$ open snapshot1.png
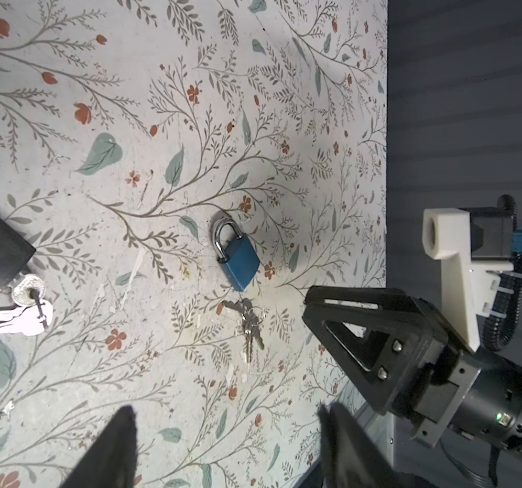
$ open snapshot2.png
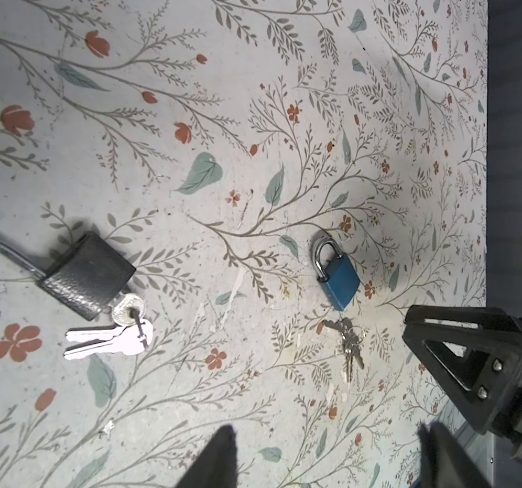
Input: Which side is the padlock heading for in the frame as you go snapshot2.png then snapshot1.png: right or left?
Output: left
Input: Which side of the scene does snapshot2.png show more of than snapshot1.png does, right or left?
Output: left
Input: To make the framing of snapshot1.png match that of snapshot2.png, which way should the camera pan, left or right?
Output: left
